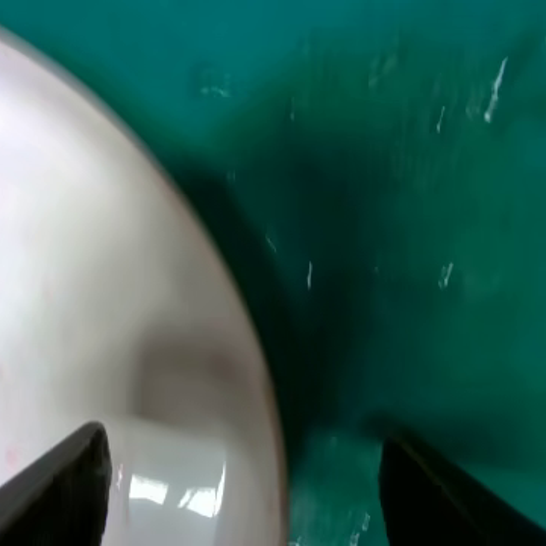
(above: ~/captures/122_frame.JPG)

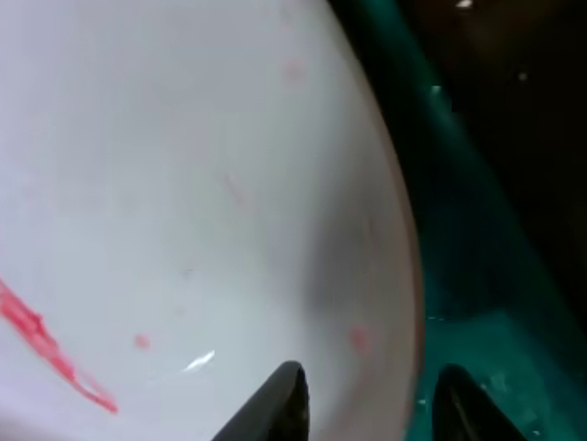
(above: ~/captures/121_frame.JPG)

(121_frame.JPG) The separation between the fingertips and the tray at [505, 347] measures 3.1 centimeters.
